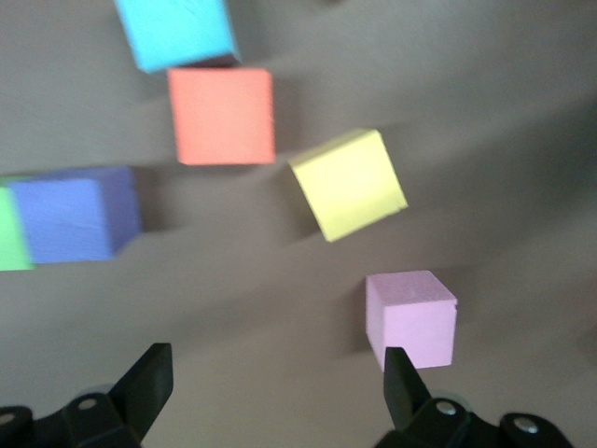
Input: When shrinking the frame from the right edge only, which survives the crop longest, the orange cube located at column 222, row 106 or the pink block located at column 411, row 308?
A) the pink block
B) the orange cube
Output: B) the orange cube
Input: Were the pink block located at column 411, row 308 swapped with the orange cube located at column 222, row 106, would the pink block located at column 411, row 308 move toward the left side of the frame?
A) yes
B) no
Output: A) yes
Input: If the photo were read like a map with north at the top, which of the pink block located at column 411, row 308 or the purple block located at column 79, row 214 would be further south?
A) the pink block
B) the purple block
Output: A) the pink block
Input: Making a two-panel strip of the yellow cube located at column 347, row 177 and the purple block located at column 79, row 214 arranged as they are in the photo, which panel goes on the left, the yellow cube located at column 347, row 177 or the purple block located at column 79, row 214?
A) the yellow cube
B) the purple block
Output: B) the purple block
